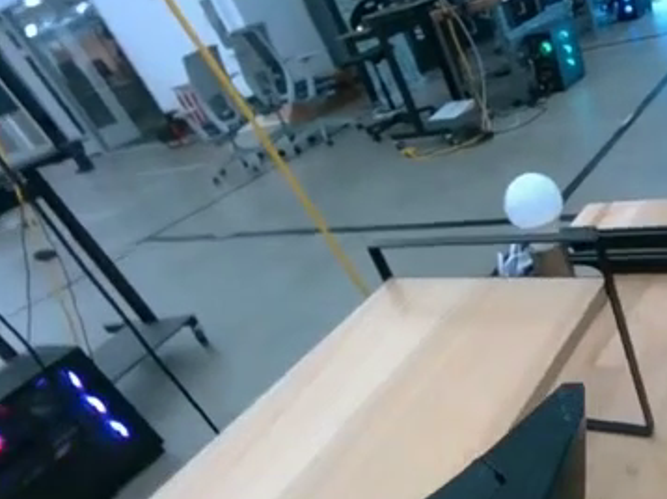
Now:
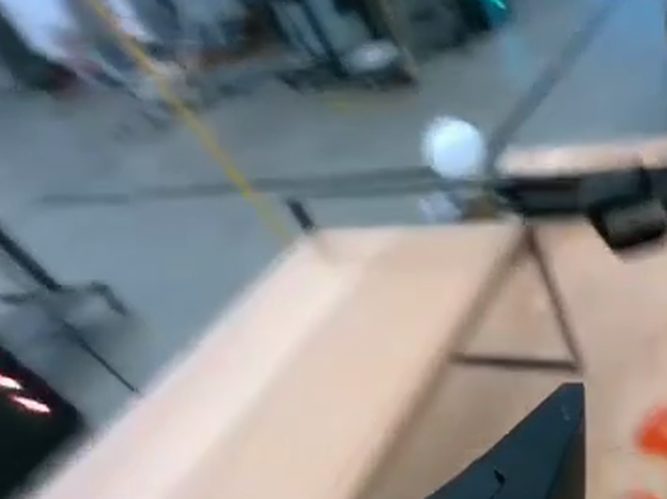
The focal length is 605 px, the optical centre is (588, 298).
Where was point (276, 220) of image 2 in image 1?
[354, 267]
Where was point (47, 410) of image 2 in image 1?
[132, 435]
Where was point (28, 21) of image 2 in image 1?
[152, 78]
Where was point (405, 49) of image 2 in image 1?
[481, 105]
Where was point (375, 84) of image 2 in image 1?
[451, 138]
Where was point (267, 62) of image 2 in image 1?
[353, 115]
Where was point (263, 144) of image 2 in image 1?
[345, 191]
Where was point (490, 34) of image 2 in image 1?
[563, 93]
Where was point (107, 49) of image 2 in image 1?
[216, 103]
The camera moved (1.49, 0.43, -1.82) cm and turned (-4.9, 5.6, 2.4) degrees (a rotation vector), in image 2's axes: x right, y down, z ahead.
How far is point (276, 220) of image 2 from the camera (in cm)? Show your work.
Match in image 1: (354, 267)
Lens distortion: small
Corrected for the turn = (354, 267) rotated by (4.9, -5.6, -2.4) degrees = (279, 224)
Shift in y = 224 - 220 = 4 px, too small to triangulate
Depth ≈ 289.0 cm
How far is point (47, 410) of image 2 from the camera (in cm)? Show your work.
Match in image 1: (132, 435)
Lens distortion: too large to triangulate
Depth ≈ 196.1 cm
